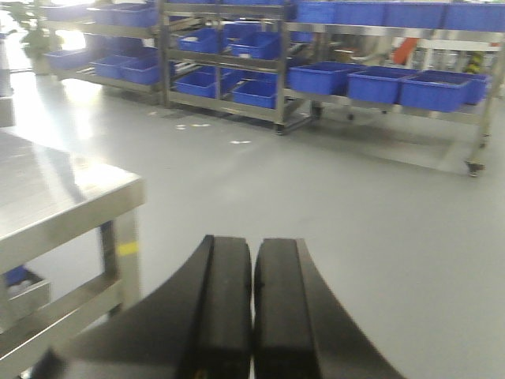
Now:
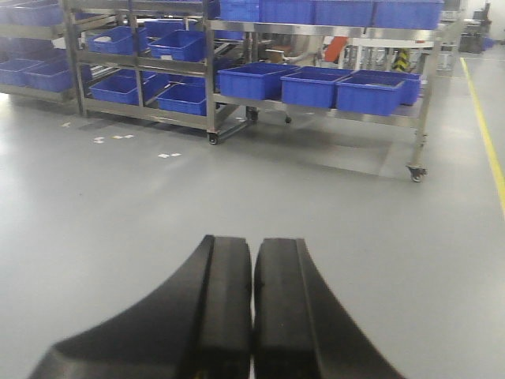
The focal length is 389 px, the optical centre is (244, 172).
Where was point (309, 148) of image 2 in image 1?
[371, 143]
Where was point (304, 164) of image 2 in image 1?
[364, 157]
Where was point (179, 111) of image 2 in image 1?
[251, 104]
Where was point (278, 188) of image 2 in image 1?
[337, 174]
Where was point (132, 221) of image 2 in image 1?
[209, 192]
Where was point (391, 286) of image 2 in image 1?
[436, 261]
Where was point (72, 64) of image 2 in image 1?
[162, 60]
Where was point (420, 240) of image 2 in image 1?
[470, 226]
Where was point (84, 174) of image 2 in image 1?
[169, 153]
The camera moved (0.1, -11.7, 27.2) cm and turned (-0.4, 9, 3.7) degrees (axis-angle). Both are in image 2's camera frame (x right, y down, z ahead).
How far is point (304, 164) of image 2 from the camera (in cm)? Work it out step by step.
Match in image 1: (364, 157)
Lens distortion: small
With the camera's turn undone = (364, 157) rotated by (0.4, -9, -3.7) degrees = (298, 149)
Disparity in y = 149 - 164 = -15 px
Pixels from centre = 149 - 172 = -23 px
Depth = (focal length · move down - pixels from centre · move ahead) / disparity = (389 · (-11.7) - (-23) · 27.2) / (-15) = (-4551.3 - (-625.6)) / (-15) = -3925.7 / (-15) = 261.7 cm
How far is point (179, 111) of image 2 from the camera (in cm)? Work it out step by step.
Match in image 1: (251, 104)
Lens distortion: small
With the camera's turn undone = (251, 104) rotated by (0.4, -9, -3.7) degrees = (185, 102)
Disparity in y = 102 - 111 = -9 px, too small to triangulate
Estimated depth ≈ 296.8 cm
